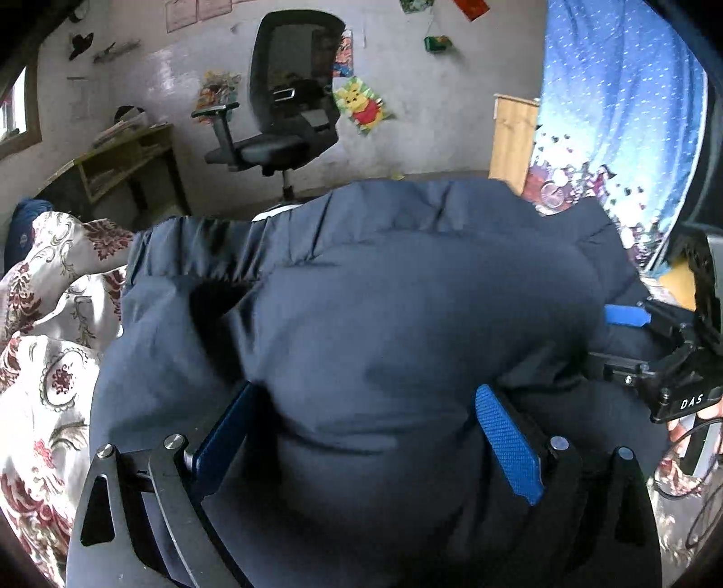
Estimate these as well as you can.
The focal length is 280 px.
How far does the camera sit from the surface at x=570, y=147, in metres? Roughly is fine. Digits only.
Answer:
0.66
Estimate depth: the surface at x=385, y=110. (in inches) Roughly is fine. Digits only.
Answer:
59
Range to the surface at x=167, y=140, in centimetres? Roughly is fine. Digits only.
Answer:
106
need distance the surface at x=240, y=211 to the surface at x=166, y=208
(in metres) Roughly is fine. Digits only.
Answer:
0.52
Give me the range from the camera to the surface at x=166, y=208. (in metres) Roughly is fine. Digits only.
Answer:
1.14
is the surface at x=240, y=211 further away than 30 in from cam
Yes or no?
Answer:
yes
